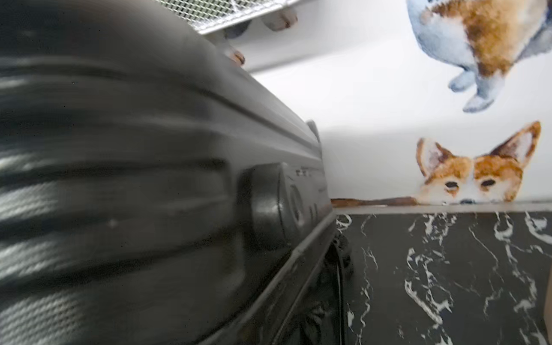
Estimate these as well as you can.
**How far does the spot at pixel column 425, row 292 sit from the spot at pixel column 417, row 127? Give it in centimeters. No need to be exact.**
Approximately 22cm

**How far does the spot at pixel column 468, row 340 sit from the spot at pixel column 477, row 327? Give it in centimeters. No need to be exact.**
Approximately 2cm

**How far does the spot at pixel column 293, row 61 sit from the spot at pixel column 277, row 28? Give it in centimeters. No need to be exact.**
Approximately 5cm

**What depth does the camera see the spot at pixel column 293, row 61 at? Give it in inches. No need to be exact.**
Approximately 18in

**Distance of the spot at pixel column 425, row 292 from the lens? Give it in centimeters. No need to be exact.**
Approximately 36cm

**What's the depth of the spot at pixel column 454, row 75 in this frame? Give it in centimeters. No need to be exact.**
Approximately 40cm

